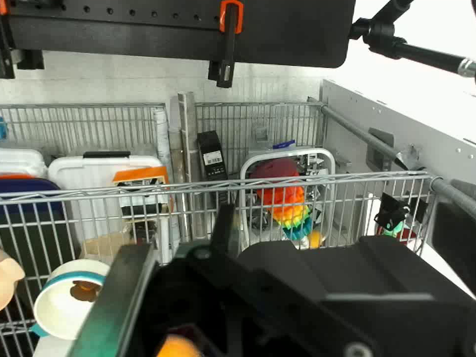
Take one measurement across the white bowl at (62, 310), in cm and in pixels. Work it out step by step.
Actual size ~ 12.8 cm
Opposite edges: (48, 334), (85, 259)
Apparent size = sqrt((85 - 48)**2 + (334 - 259)**2) = 84 px
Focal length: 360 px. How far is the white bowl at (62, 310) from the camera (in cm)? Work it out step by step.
Distance from the camera = focal length * actual size / apparent size = 360 * 12.8 / 84 = 54.9 cm
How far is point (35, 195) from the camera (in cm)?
56.3
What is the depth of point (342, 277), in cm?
58.9
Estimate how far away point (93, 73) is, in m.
1.07
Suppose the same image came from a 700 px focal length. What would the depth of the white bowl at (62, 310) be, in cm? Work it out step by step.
Distance from the camera = focal length * actual size / apparent size = 700 * 12.8 / 84 = 106.7 cm
